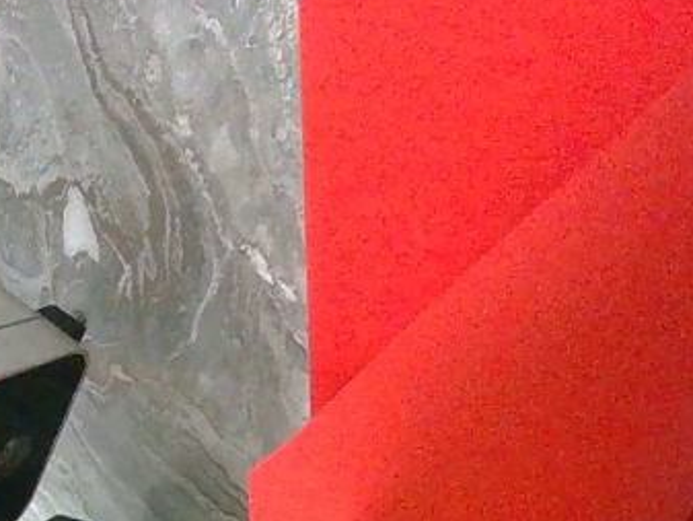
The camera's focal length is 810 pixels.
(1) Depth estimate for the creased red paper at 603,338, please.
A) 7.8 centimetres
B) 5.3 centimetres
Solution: A
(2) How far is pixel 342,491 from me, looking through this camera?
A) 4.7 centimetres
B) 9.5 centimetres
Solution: B
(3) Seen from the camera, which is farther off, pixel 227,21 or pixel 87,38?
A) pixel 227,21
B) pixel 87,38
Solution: B
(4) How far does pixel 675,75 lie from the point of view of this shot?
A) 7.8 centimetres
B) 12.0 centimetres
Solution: A
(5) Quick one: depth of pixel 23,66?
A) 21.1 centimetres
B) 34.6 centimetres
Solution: A
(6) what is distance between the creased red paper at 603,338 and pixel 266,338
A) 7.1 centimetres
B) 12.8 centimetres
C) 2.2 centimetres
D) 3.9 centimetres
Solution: A
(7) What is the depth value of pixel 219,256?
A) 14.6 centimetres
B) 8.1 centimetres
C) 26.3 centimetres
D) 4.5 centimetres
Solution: A
